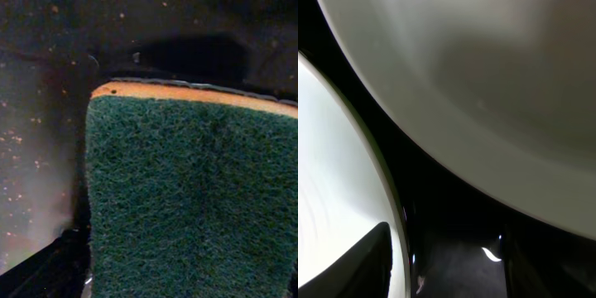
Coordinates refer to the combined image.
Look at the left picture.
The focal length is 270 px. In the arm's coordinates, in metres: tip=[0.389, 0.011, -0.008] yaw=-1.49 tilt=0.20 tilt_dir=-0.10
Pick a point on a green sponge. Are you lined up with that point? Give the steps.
Green sponge: at (205, 198)
Spot straight below the gripper: (179, 245)
Error right in the image ~ 0.006 m
Error up in the image ~ 0.025 m
Image right, in the arm's axes = (cos(yaw), sin(yaw)) = (cos(-1.49), sin(-1.49)) = (0.081, -0.997)
Image up, in the arm's axes = (-sin(yaw), cos(yaw)) = (0.997, 0.081)
Move = error right * image right + error up * image up = 0.006 * (0.081, -0.997) + 0.025 * (0.997, 0.081) = (0.025, -0.004) m
Target = tip + move = (0.389, 0.011) + (0.025, -0.004) = (0.414, 0.007) m
Length of the move = sqrt(0.025**2 + (-0.004)**2) = 0.025 m
Lined up (within 0.02 m)? 0.025 >= 0.02, so no
